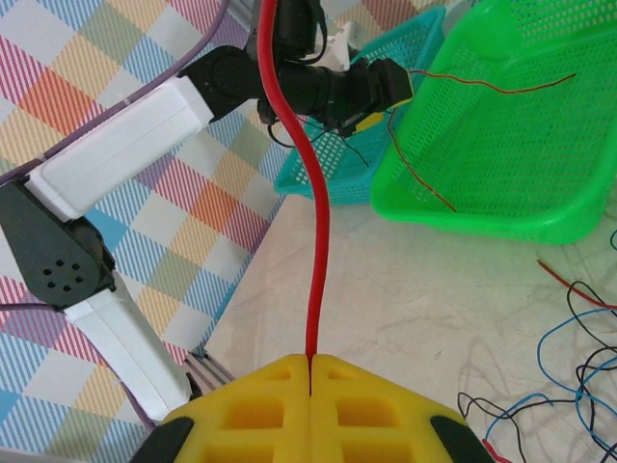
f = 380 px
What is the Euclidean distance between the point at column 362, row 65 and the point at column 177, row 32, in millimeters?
roughly 532 mm
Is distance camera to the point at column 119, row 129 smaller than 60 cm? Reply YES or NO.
YES
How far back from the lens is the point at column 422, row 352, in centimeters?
The camera is 43.3 cm from the point at column 422, row 352.
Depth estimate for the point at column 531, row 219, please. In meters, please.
It's about 0.314 m away.
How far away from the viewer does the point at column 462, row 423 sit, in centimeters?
The depth is 6.2 cm.
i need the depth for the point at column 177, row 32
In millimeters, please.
Its depth is about 794 mm.
